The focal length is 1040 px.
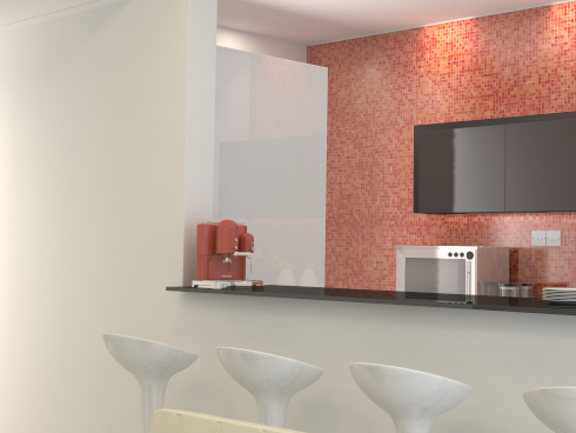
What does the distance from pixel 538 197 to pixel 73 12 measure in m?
3.27

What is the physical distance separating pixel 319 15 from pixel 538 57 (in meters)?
1.69

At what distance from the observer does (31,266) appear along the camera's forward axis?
6.30 m

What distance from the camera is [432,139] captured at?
7643mm

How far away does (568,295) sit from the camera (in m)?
4.09

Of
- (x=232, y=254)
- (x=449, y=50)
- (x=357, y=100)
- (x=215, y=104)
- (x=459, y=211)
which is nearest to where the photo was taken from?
(x=232, y=254)

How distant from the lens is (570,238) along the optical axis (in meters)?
7.20

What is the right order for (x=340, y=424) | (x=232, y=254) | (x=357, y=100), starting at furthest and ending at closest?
(x=357, y=100) → (x=232, y=254) → (x=340, y=424)

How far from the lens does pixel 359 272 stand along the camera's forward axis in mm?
8562

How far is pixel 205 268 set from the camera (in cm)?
510

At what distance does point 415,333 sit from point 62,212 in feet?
8.67

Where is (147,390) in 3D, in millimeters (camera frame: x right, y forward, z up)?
(-643, 4815, -793)

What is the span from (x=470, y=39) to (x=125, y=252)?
3.52m

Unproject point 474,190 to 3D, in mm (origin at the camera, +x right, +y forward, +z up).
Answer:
(1324, 7364, 189)

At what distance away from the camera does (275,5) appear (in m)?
7.61

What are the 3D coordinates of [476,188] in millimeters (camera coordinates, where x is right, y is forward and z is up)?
(1338, 7350, 197)

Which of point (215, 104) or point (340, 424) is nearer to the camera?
point (340, 424)

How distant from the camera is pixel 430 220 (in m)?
8.06

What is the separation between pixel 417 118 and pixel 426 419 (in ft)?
15.6

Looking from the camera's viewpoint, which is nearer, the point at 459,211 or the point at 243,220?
the point at 243,220

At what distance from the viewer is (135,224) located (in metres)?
5.58

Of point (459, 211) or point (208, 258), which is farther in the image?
point (459, 211)

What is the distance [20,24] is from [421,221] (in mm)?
3422
